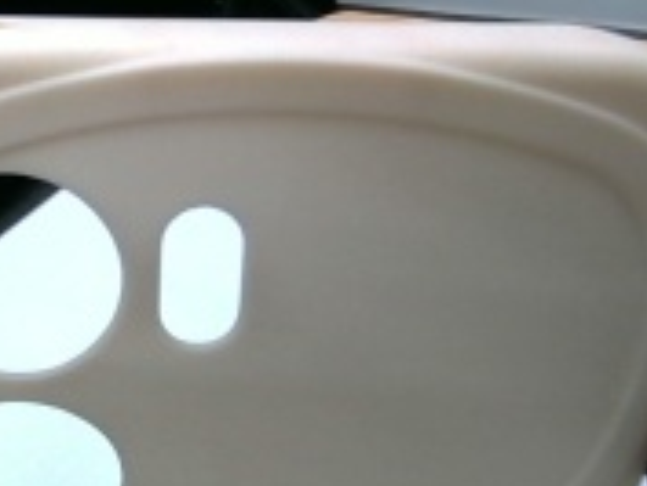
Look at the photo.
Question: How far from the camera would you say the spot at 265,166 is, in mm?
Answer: 65

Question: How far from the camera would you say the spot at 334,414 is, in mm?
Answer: 76

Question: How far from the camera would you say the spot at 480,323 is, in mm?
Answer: 75

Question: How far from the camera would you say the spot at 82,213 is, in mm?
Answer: 453

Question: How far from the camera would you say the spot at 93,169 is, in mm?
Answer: 62

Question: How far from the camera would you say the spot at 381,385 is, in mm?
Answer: 76

